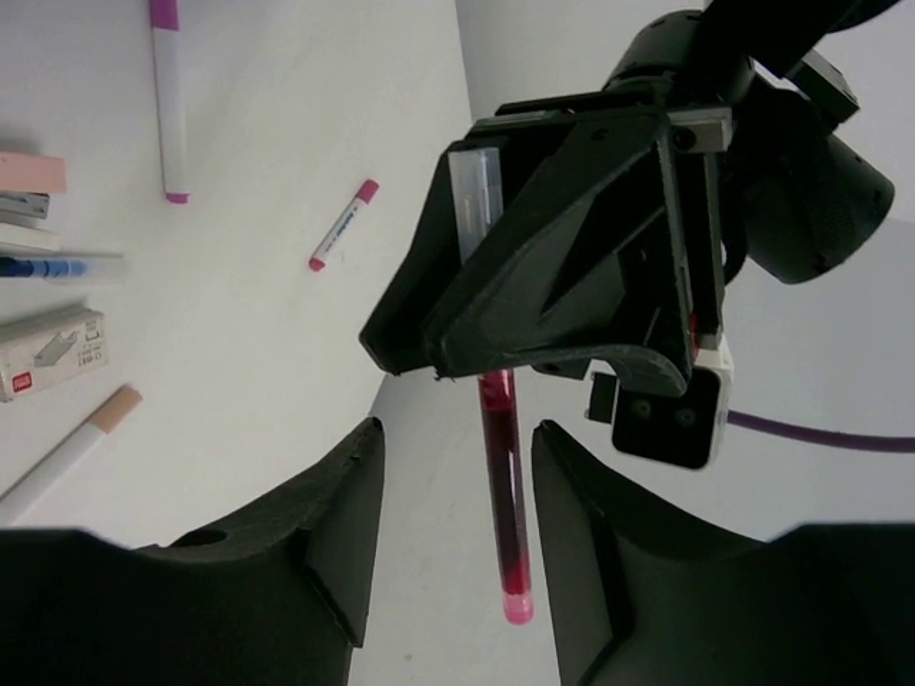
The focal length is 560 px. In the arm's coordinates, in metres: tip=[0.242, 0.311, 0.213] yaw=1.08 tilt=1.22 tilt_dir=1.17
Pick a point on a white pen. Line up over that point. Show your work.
White pen: pixel (166, 22)
Going straight down, the gripper lands at: (457, 431)
Offset right in the picture ≈ 0.175 m (measured in the arm's xy plane; from this camera angle, the point appears left of the landing spot)
Offset up in the picture ≈ 0.038 m
Picture right, in the arm's axes = (cos(yaw), sin(yaw)) = (cos(1.08), sin(1.08)) = (0.471, 0.882)
Picture up, in the arm's axes = (-sin(yaw), cos(yaw)) = (-0.882, 0.471)
Move = offset right × picture right + offset up × picture up = 0.175 × (0.471, 0.882) + 0.038 × (-0.882, 0.471) = (0.049, 0.172) m
New position = tip + move = (0.242, 0.311) + (0.049, 0.172) = (0.291, 0.483) m
Distance to move = √(0.049² + 0.172²) = 0.179 m
Lined up already (within 0.02 m)? 0.179 ≥ 0.02, so no
